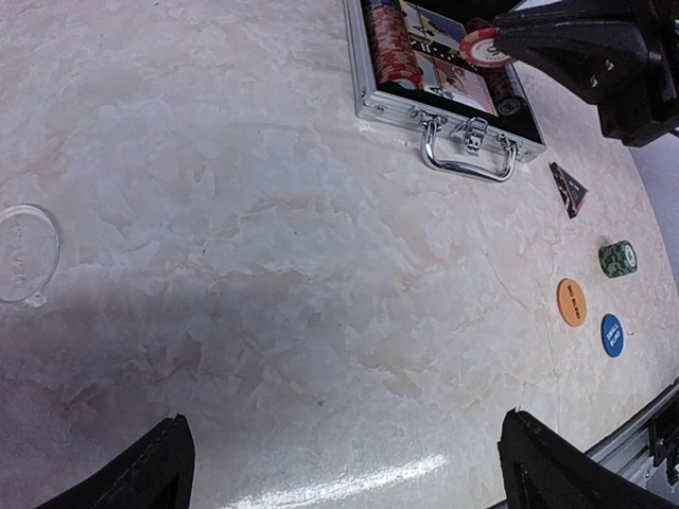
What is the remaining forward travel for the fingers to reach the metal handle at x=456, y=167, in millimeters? 244 mm
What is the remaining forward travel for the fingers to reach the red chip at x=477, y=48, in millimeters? 150 mm
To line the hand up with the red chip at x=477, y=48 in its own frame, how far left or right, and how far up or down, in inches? Right 3.0 in / up 4.4 in
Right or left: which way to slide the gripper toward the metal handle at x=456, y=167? Right
